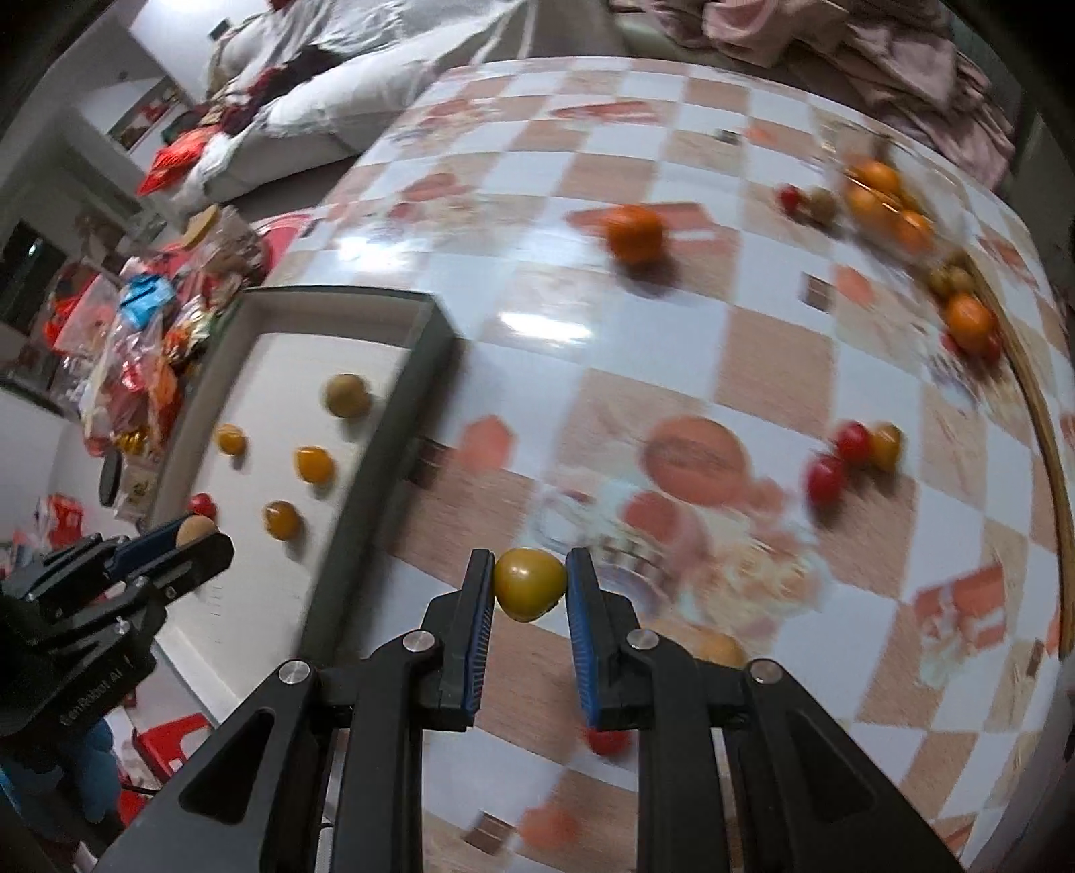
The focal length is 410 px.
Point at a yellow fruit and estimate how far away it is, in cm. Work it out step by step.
Position in the image: (527, 584)
Endpoints: (530, 548), (530, 622)
Span in the image = 622 - 548 = 74 px
Actual span ~ 2.1 cm
Depth = focal length * actual span / span in the image = 410 * 2.1 / 74 = 11.6 cm
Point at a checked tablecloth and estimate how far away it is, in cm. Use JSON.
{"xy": [772, 362], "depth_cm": 18.3}
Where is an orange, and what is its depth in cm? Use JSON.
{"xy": [636, 232], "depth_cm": 19.2}
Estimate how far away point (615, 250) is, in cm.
20.3
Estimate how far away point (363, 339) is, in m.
0.249
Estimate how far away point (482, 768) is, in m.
0.162
